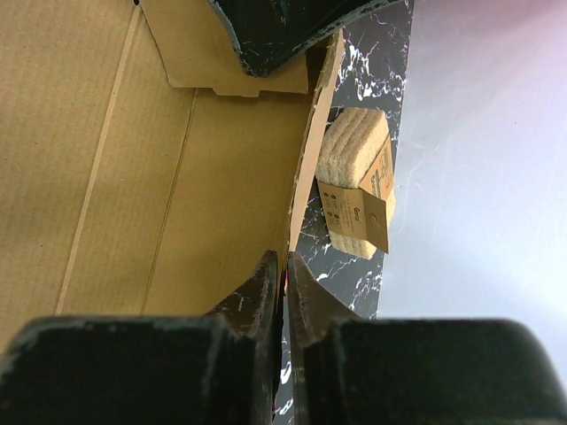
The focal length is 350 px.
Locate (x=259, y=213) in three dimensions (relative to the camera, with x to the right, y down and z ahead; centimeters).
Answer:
(-1.6, -0.1, 19.4)

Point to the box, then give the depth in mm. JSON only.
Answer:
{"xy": [133, 177], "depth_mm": 183}

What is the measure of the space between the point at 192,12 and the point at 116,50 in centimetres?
4.0

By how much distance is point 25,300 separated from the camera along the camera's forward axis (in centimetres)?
14.9

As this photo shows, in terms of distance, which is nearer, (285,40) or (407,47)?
(285,40)

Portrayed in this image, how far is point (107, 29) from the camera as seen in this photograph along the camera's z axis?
0.512 feet

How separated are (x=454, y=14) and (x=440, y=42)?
41 mm

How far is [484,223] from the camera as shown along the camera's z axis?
1.903 feet

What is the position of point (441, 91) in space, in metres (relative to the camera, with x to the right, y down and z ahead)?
(0.256, -0.206, 0.570)

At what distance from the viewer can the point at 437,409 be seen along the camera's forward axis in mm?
29

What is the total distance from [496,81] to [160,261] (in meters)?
0.56

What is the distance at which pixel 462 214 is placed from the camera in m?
0.59

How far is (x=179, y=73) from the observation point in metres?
0.18

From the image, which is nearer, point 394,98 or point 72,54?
point 72,54

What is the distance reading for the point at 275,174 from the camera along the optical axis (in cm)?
19.0

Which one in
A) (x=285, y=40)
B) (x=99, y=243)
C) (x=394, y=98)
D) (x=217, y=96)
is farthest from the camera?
(x=394, y=98)

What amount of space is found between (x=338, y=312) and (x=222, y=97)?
152 mm

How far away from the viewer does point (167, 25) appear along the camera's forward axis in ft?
0.54
